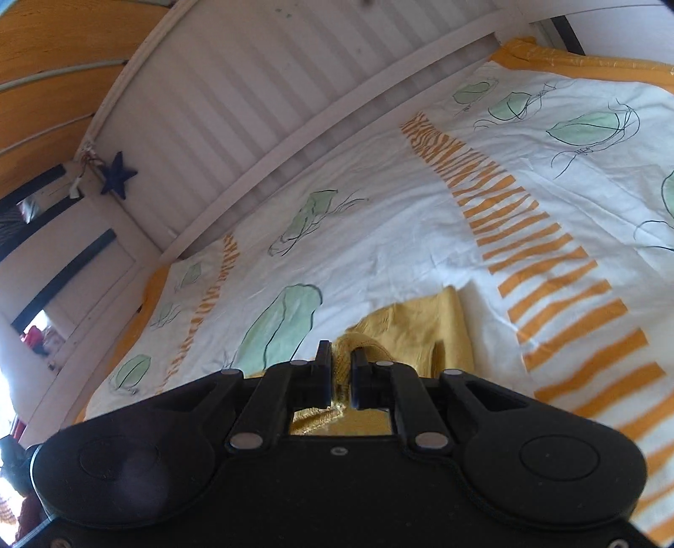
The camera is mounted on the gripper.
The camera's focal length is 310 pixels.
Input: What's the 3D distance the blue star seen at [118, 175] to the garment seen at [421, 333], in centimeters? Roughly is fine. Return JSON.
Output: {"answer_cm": 160}
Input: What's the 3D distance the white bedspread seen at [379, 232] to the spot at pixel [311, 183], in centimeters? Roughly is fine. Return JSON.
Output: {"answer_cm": 65}
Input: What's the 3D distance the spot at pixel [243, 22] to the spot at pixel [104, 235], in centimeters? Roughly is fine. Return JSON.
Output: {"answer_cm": 116}
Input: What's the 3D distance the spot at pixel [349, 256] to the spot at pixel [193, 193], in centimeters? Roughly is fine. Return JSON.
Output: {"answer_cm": 106}
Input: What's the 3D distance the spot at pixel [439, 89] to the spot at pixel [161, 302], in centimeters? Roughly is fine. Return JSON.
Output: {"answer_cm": 139}
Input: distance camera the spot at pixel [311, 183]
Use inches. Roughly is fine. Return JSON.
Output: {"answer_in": 44}
